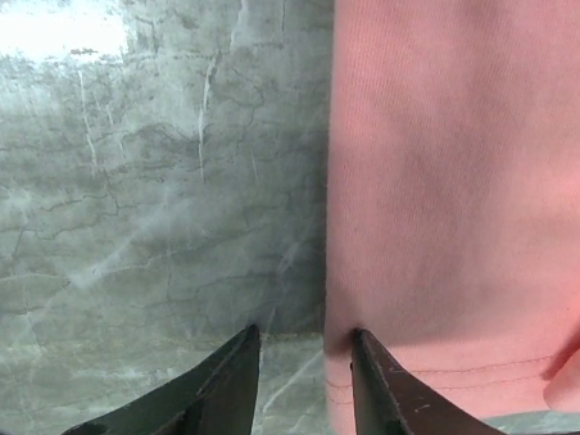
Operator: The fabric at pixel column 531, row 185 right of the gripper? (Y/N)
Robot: Y
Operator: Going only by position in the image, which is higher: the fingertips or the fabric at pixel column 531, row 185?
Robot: the fabric at pixel column 531, row 185
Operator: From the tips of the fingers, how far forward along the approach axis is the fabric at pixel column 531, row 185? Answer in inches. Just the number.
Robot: 0.6
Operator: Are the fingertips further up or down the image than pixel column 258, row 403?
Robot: up
